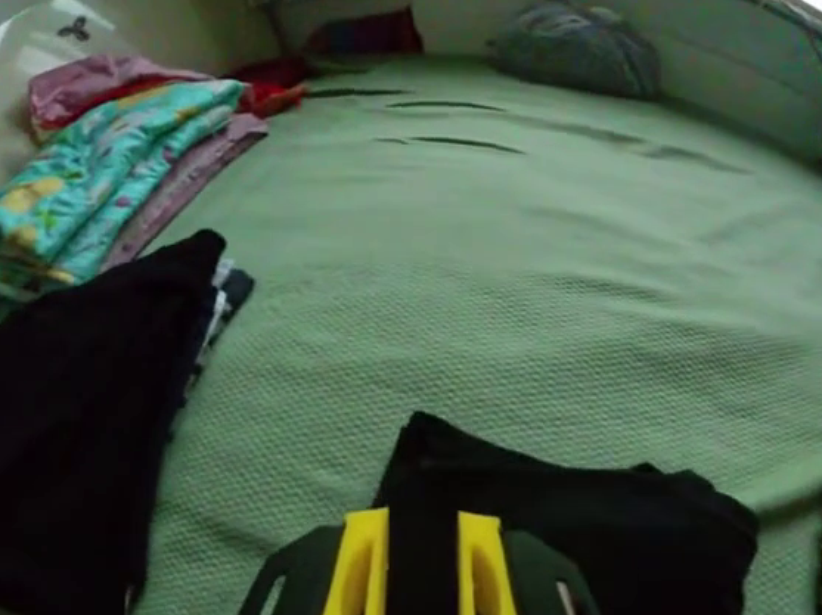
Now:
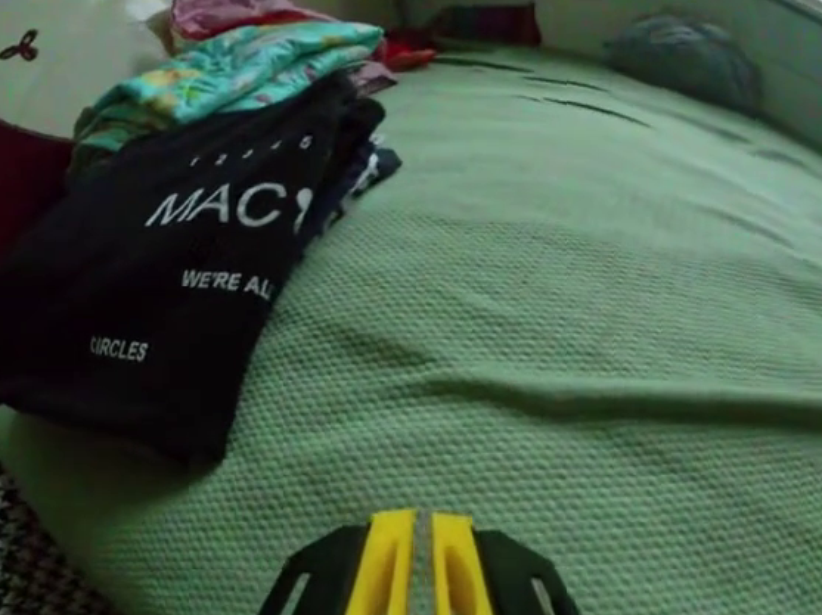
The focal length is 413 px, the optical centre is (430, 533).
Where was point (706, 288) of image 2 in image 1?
[553, 403]
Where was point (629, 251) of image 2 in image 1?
[473, 376]
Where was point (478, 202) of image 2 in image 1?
[326, 337]
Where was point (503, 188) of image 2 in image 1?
[353, 307]
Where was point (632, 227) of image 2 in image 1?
[481, 337]
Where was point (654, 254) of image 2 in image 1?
[501, 371]
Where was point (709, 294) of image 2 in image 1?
[556, 411]
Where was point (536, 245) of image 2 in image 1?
[379, 393]
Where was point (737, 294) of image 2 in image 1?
[589, 399]
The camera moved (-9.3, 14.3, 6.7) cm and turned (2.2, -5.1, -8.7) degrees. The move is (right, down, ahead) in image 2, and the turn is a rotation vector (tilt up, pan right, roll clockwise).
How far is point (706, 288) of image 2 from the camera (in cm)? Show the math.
Match in image 1: (553, 403)
Lens distortion: too large to triangulate
Depth ≈ 30.0 cm
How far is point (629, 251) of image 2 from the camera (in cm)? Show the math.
Match in image 1: (473, 376)
Lens distortion: too large to triangulate
Depth ≈ 31.8 cm
